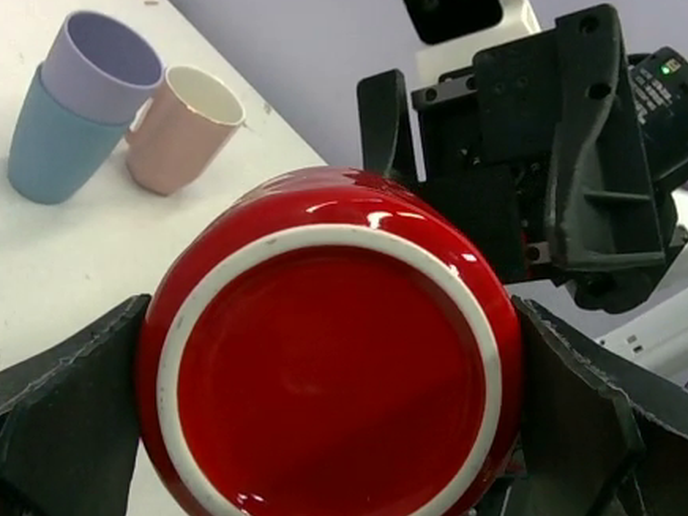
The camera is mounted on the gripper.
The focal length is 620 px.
Tell me how wide the red mug is. -> roughly 7.4 centimetres
The blue cup at pixel x=60, y=149 or the red mug: which one is nearer the camera? -> the red mug
